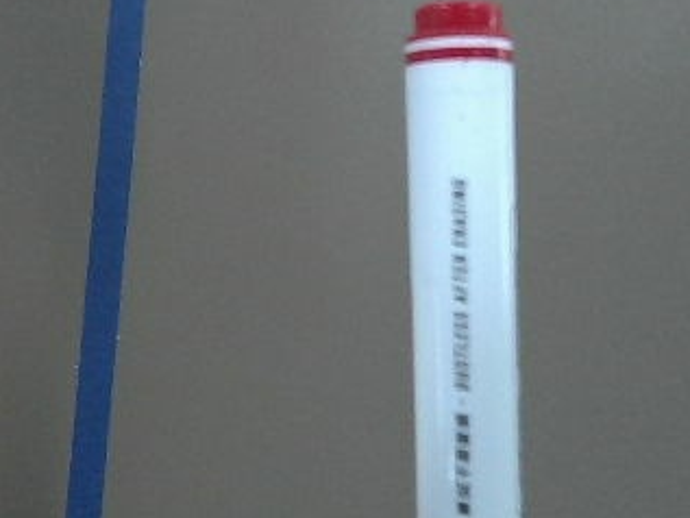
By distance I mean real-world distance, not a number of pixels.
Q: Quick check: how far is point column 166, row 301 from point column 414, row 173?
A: 7.4 in
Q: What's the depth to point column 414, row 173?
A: Somewhere near 5.0 in.
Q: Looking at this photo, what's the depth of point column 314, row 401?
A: 12.1 in from the camera.
